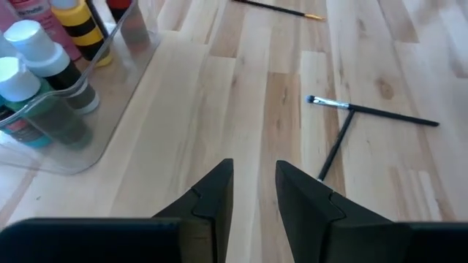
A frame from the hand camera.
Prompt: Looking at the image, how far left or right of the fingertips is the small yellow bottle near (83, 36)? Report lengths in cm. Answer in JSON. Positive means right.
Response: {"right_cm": -18.5}

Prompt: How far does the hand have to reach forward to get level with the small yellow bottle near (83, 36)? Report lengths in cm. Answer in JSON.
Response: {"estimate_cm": 19.3}

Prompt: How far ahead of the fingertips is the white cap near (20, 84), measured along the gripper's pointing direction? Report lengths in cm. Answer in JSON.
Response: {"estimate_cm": 7.9}

